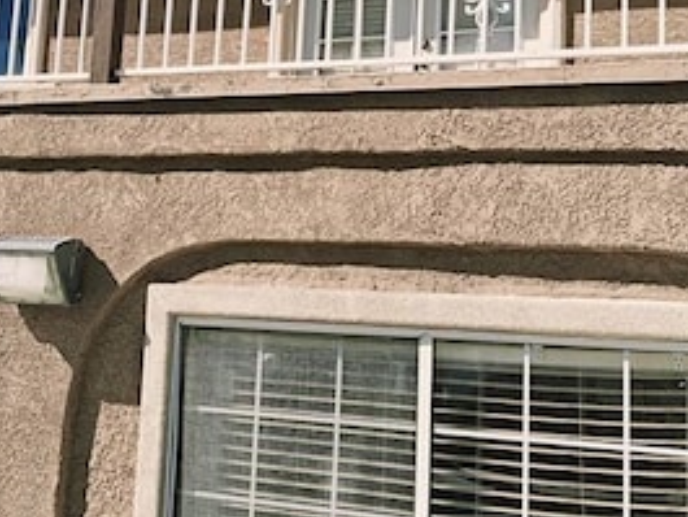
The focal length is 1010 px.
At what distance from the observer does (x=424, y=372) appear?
15.8 feet

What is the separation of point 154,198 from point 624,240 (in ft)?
7.82

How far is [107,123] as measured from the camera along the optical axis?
17.6ft

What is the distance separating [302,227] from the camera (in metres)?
5.00

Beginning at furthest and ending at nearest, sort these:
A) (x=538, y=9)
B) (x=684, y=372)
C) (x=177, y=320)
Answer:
(x=538, y=9)
(x=177, y=320)
(x=684, y=372)

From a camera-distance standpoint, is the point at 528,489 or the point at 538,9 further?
the point at 538,9

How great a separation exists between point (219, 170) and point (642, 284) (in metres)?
2.12

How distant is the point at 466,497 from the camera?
4775mm

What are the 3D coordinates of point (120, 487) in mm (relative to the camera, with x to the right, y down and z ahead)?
(-1157, 1159, 5359)

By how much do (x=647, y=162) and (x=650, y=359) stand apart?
33.3 inches

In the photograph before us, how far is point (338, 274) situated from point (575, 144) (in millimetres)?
1304

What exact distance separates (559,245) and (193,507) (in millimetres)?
2280

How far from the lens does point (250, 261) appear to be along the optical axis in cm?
518

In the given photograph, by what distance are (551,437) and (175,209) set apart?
7.07 feet

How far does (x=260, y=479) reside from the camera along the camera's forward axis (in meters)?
5.18

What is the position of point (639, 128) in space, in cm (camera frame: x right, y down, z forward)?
(128, -57, 442)

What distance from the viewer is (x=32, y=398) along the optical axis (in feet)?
18.0

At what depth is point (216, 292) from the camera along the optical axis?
203 inches

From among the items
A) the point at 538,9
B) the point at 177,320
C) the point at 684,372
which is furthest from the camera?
the point at 538,9

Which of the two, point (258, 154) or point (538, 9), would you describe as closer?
point (258, 154)

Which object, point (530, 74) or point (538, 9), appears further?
point (538, 9)

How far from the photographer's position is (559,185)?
15.0 ft

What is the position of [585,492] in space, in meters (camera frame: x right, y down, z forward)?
(1.03, 0.98, 4.59)
